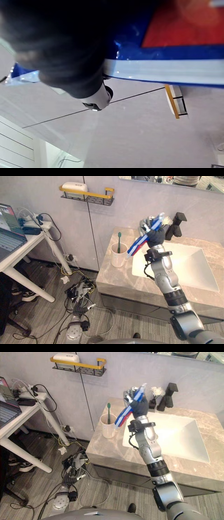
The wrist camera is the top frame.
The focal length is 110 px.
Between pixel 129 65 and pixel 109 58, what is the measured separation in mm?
15

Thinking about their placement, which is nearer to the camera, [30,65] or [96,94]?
[30,65]

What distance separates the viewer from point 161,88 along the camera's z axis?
464 mm

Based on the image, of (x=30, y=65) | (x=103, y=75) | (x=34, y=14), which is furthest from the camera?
(x=103, y=75)

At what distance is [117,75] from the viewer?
0.081 metres

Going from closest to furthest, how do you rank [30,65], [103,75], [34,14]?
[34,14] → [30,65] → [103,75]

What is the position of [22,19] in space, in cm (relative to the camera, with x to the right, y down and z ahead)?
(-3.3, -2.6, 4.0)

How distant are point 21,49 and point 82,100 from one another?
5.7 centimetres

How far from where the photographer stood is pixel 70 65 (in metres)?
0.060

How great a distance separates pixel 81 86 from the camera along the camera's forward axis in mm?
77

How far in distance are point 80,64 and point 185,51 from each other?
0.054m

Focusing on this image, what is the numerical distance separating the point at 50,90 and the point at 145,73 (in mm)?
618

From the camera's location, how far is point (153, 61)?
0.059 meters

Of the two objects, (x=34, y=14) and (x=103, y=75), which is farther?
(x=103, y=75)

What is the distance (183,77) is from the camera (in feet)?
0.178

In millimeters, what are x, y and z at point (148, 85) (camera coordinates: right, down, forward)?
(173, -9, 468)

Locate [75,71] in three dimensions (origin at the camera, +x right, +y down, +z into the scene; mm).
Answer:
(-20, -10, 64)

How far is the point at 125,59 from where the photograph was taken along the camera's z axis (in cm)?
6.9

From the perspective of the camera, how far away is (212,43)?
0.046 meters

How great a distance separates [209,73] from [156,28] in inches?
1.32

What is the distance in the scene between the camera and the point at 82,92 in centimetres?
8.4

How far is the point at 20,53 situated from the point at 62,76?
0.024m

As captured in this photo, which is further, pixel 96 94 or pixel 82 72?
pixel 96 94
